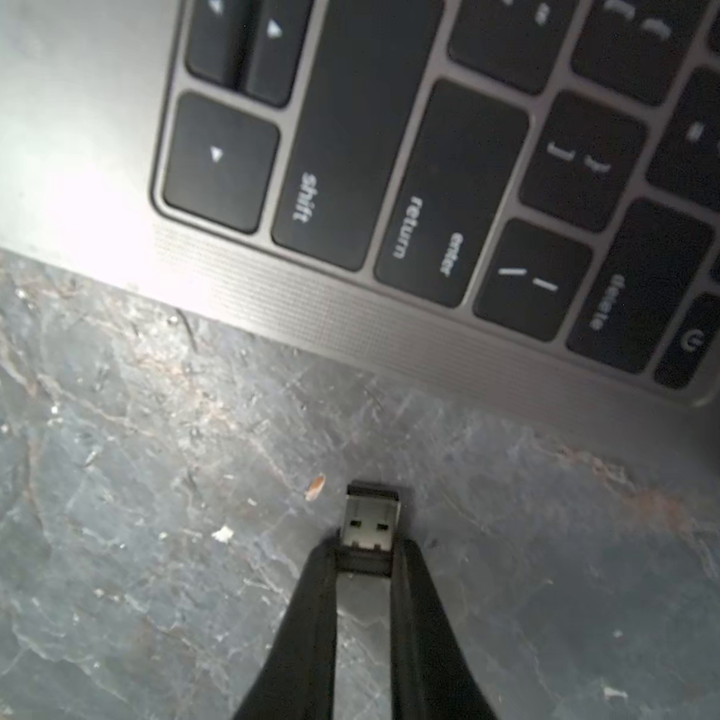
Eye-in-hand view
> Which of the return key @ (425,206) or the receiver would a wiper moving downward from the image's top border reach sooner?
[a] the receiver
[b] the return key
[b]
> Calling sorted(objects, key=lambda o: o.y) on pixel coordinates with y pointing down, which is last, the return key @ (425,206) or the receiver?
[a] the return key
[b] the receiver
[b]
